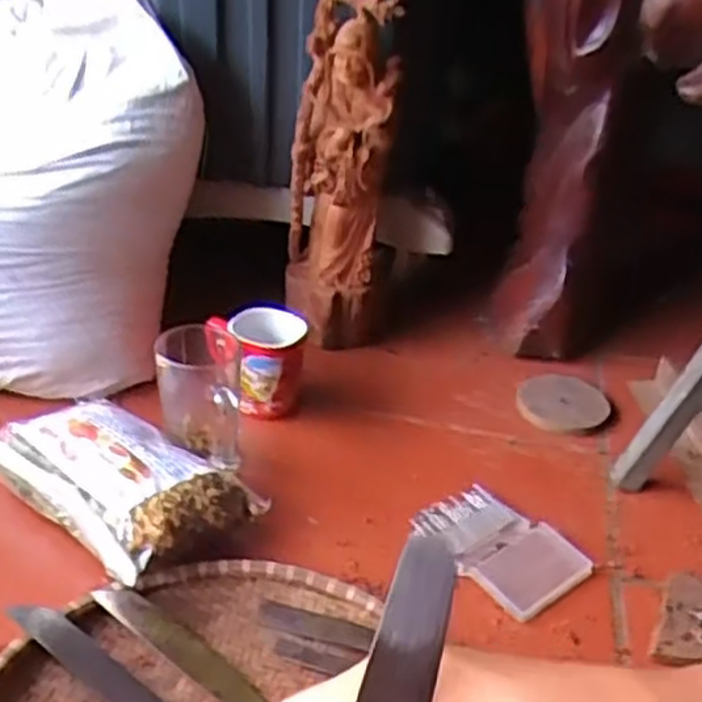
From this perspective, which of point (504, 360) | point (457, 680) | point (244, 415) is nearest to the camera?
point (457, 680)

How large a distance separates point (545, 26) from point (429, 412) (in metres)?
0.397

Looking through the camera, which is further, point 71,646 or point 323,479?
point 323,479

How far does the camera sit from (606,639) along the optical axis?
688 millimetres

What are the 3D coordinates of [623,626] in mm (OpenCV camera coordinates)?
(221, 223, 703)

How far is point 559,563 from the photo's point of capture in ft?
2.456

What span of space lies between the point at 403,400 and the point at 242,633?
366 mm

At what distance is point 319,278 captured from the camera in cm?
103.3

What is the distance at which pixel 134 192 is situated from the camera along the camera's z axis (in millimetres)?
922

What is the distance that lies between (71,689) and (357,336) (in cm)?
56.2

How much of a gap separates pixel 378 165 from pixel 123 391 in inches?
14.24

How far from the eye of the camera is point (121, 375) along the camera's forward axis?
0.910 meters

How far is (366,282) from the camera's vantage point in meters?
1.050

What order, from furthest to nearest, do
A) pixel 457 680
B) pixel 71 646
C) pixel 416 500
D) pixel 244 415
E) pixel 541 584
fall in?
pixel 244 415, pixel 416 500, pixel 541 584, pixel 71 646, pixel 457 680

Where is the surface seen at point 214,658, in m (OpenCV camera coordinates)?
(-0.100, 0.225, 0.633)

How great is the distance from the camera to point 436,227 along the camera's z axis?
1.087 m

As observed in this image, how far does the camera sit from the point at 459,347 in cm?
107.5

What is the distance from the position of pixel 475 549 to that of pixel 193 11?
674mm

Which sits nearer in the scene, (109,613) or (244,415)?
(109,613)

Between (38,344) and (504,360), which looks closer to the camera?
(38,344)

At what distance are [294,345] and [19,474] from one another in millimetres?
279

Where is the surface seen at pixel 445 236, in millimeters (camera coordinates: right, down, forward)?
(114, -135, 1093)

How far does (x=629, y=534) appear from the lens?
0.797 m
